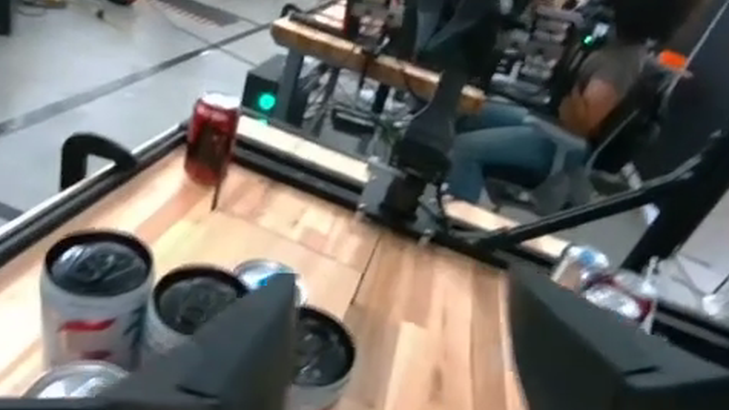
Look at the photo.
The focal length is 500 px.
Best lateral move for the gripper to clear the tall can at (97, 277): right.
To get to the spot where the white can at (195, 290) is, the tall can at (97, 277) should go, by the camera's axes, 4.7 cm right, 0.9 cm down and 1.4 cm forward.
